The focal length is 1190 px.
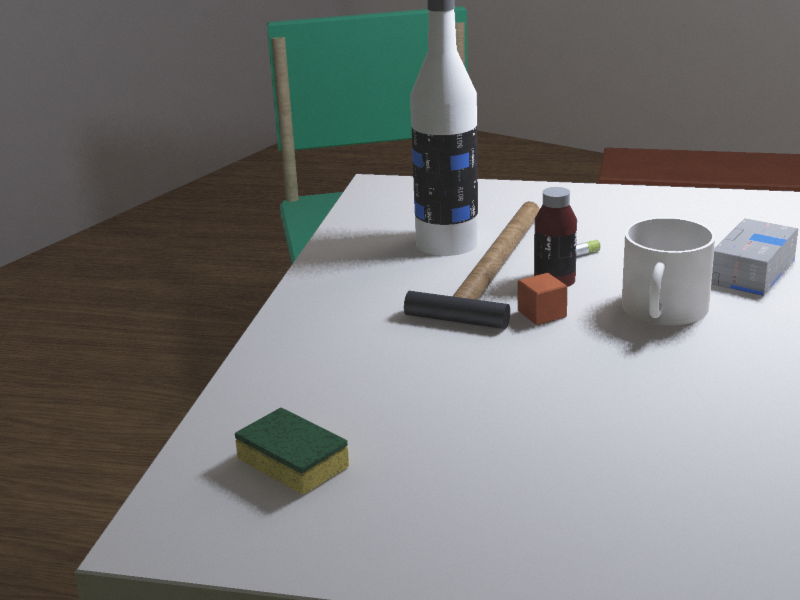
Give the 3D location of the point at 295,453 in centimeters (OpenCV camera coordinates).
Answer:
(-8.8, 12.9, 99.6)

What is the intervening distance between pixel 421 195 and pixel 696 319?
35.2 cm

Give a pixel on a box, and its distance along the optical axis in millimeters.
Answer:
[754, 256], 1277 millimeters

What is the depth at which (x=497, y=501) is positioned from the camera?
3.188ft

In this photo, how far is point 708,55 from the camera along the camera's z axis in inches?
148.91

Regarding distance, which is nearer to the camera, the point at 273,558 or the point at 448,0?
the point at 273,558

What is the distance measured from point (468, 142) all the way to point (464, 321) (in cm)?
23.3

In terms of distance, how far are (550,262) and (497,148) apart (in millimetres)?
2971

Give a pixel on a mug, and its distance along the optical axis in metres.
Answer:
(667,274), 1.205 metres

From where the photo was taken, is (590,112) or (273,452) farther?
(590,112)

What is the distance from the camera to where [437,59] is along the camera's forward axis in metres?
1.323

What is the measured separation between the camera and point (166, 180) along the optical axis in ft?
12.978

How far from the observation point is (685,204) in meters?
1.520

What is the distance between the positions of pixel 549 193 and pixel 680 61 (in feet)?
9.004

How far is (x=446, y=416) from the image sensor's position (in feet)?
3.579

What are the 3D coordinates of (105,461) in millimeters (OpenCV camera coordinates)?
(-632, 346, 2546)

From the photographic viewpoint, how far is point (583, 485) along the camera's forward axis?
98.7 centimetres

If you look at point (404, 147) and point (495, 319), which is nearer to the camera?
point (495, 319)

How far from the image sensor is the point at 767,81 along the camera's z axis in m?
3.704
